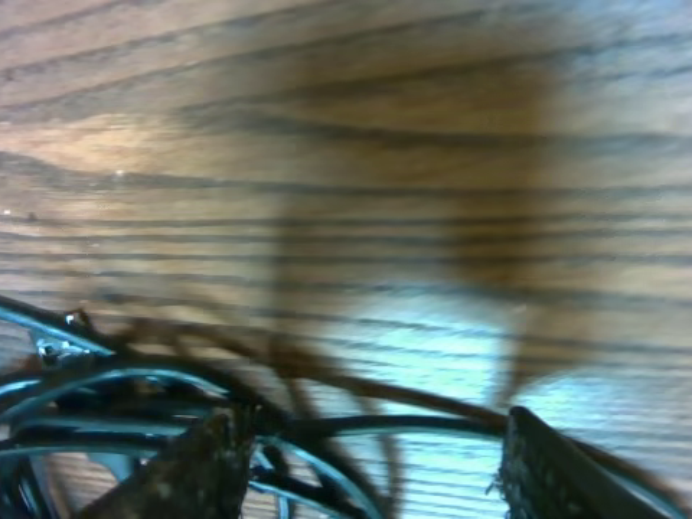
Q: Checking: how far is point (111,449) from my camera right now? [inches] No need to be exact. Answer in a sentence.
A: Point (111,449) sits 5 in from the camera.
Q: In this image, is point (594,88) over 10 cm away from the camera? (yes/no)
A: no
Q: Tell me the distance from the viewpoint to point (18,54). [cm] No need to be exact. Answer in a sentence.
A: In this image, the depth of point (18,54) is roughly 10 cm.
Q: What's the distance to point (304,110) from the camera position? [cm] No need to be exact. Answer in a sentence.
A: The distance between the lens and point (304,110) is 9 cm.
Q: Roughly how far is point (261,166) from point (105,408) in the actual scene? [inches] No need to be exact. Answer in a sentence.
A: Between point (261,166) and point (105,408), the distance is 3 in.
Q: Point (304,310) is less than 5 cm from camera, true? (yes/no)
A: no
